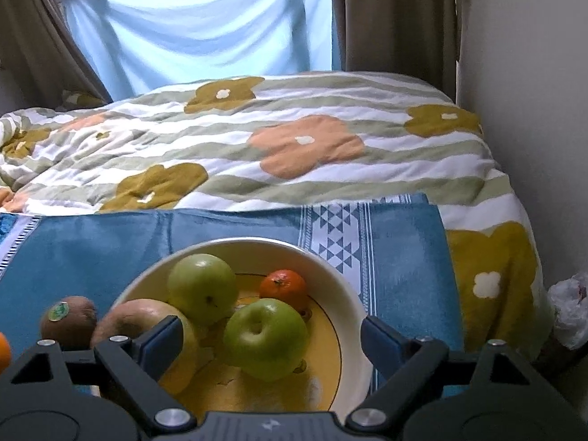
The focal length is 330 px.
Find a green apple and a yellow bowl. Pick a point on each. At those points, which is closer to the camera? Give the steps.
Green apple: at (265, 338), depth ≈ 19.7 cm
Yellow bowl: at (350, 307), depth ≈ 22.6 cm
Depths: 19.7 < 22.6
Closer to the camera: green apple
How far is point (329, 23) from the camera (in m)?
1.242
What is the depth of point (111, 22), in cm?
125.8
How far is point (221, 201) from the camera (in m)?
0.697
